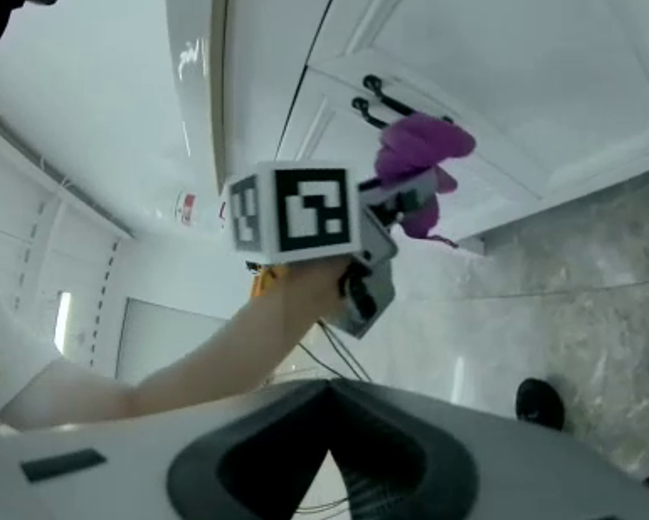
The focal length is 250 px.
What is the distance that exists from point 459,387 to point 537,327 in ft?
0.98

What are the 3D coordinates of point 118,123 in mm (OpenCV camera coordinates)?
(-1095, -714, 1029)

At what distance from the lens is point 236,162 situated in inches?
16.90

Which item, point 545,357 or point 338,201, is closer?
point 338,201

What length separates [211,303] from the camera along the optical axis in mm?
3875

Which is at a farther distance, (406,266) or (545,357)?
(406,266)

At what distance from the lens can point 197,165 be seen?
15.54 inches

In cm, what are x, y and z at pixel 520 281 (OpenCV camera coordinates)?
(50.5, 6.0, 56.3)

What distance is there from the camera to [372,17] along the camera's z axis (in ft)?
0.56

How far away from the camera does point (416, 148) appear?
0.21m

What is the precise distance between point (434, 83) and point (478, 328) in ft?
2.20

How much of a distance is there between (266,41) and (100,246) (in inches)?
175.78

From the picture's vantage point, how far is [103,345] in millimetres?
3412

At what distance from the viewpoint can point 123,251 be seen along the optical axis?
3.62 metres

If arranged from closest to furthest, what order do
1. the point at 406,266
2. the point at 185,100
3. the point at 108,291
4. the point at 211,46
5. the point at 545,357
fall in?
the point at 211,46 < the point at 185,100 < the point at 545,357 < the point at 406,266 < the point at 108,291

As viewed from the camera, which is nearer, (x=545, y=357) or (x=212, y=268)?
(x=545, y=357)

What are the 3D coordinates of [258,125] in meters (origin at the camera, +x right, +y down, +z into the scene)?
(-0.096, -0.193, 0.332)

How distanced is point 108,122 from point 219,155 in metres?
1.30

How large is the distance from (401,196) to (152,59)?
1063 millimetres

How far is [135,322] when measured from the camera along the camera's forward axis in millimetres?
3656

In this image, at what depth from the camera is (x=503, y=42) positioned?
0.16 metres

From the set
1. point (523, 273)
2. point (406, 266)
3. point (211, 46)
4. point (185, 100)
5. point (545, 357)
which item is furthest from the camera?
point (406, 266)

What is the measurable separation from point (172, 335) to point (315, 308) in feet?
14.89
